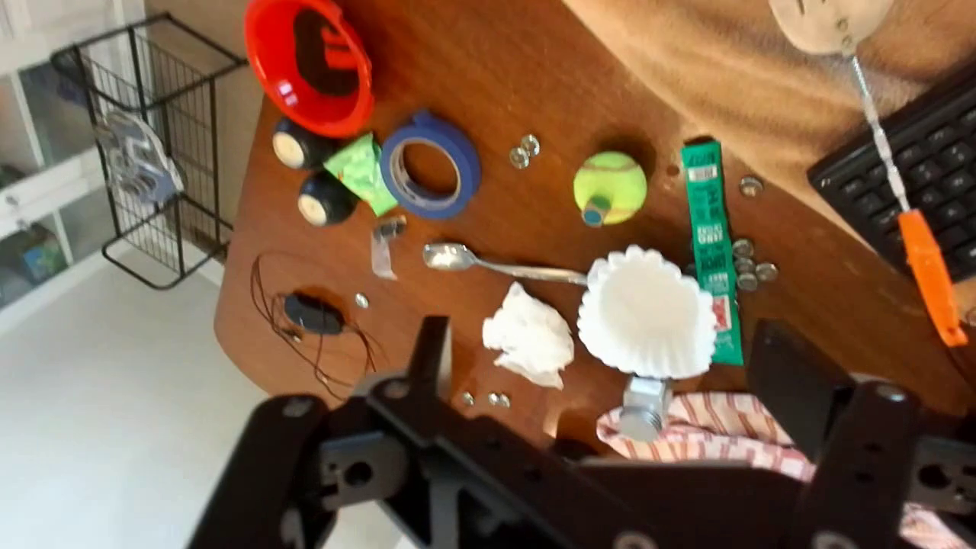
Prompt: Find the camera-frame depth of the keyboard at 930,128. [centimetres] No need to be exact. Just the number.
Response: 36

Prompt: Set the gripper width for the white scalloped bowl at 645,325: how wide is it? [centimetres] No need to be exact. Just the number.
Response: 13

